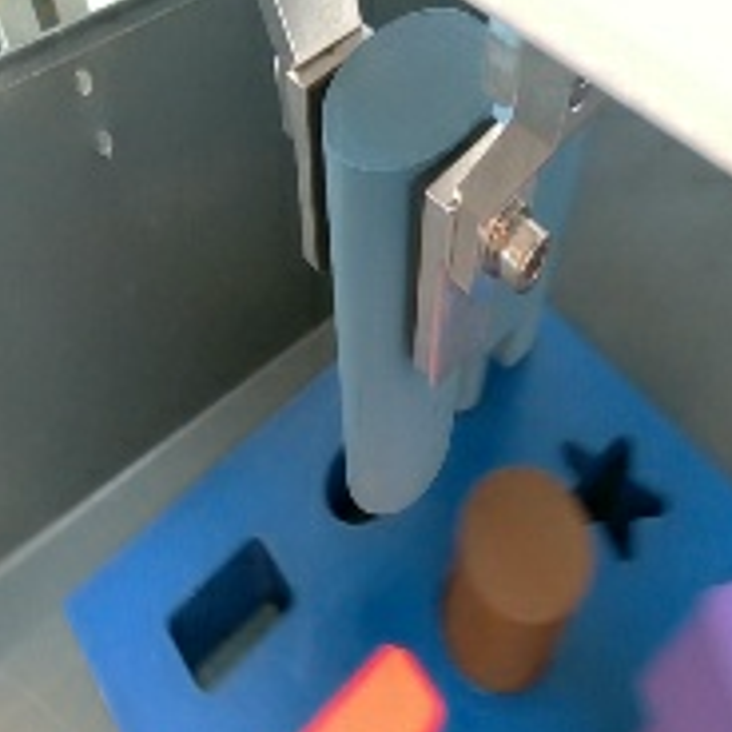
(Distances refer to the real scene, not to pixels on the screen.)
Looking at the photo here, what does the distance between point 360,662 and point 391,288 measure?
13.0 cm

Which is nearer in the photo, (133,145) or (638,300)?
(133,145)

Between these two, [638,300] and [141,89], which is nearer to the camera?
[141,89]

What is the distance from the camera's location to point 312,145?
13.7 cm

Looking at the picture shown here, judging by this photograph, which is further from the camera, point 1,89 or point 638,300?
point 638,300

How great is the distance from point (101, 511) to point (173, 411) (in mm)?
51

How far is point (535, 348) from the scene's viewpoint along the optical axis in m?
0.292

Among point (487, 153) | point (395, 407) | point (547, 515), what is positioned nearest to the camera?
point (487, 153)

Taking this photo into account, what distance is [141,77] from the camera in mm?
260

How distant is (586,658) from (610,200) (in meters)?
0.191

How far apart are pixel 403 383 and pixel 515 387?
0.141 m

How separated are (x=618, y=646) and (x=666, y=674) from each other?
0.082 meters

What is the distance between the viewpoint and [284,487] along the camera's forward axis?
0.256 meters

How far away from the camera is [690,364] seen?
1.010 feet

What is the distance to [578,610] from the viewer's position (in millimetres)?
231

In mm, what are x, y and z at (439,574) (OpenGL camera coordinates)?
(29, -61, -238)

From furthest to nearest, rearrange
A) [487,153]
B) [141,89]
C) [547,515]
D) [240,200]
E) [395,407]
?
[240,200] → [141,89] → [547,515] → [395,407] → [487,153]

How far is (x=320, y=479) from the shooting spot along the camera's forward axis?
0.258 metres

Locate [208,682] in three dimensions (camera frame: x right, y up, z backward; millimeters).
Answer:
(-68, -102, -261)

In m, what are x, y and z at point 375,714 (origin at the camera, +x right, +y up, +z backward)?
(0.003, -0.070, -0.163)

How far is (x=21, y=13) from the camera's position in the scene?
27.5 centimetres

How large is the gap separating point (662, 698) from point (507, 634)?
4.7 cm

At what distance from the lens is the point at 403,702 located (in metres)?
0.165
